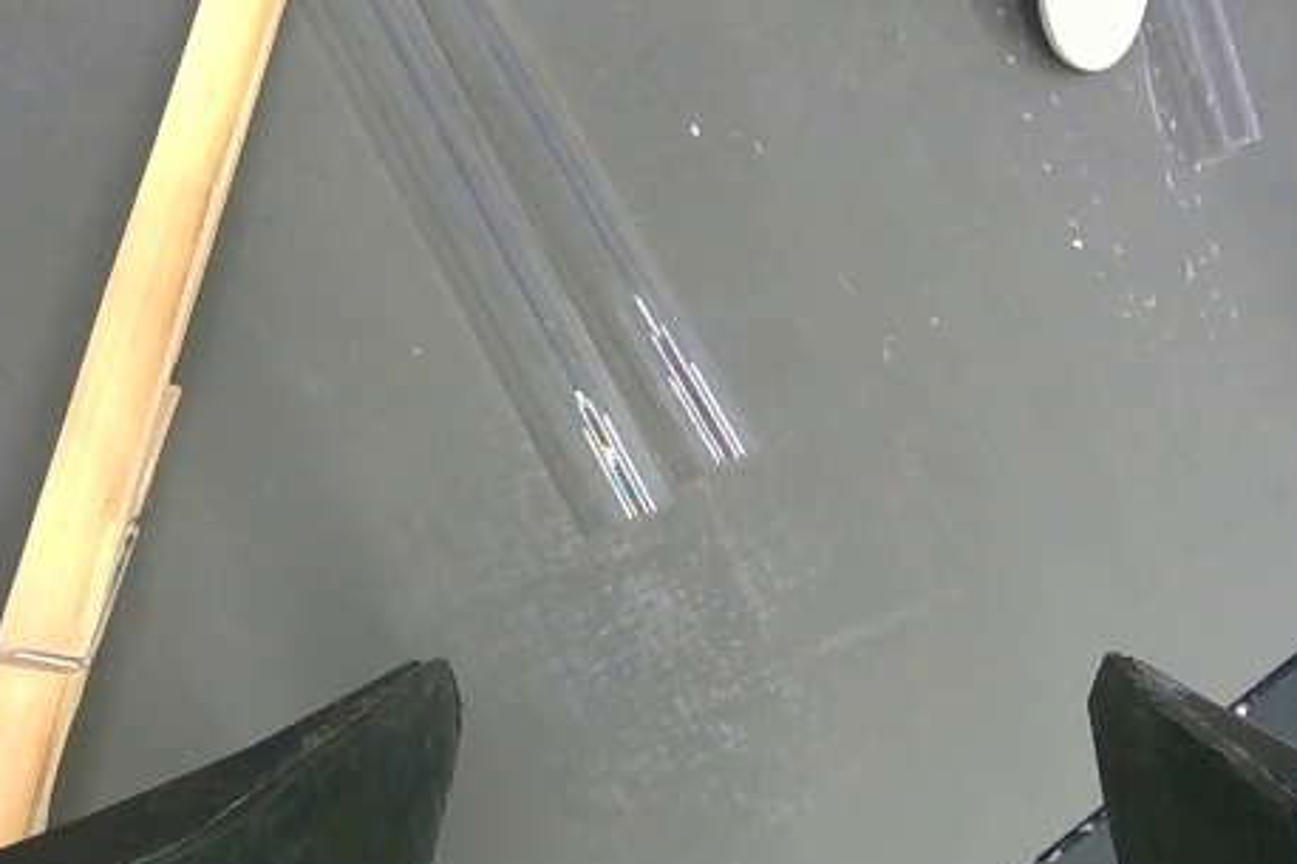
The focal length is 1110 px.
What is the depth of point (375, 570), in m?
0.210
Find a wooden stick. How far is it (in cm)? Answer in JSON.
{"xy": [83, 528], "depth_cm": 17.5}
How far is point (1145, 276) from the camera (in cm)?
30.8
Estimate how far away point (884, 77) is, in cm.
27.4
